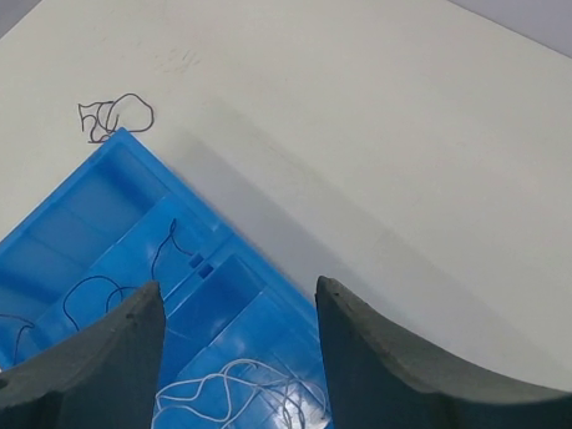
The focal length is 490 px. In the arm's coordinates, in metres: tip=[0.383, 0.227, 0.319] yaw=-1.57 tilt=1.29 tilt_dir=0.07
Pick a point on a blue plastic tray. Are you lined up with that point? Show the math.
Blue plastic tray: at (95, 240)
Going straight down, the gripper lands at: (318, 384)
Error right in the picture ≈ -0.213 m
Error up in the picture ≈ 0.140 m
Picture right, in the arm's axes = (cos(yaw), sin(yaw)) = (cos(-1.57), sin(-1.57)) = (0.001, -1.000)
Picture up, in the arm's axes = (-sin(yaw), cos(yaw)) = (1.000, 0.001)
Move = error right × picture right + error up × picture up = -0.213 × (0.001, -1.000) + 0.140 × (1.000, 0.001) = (0.140, 0.213) m
Goal = tip + move = (0.383, 0.227) + (0.140, 0.213) = (0.523, 0.440) m
Distance to move = √(0.140² + 0.213²) = 0.255 m
Lined up (within 0.02 m)? 0.255 ≥ 0.02, so no
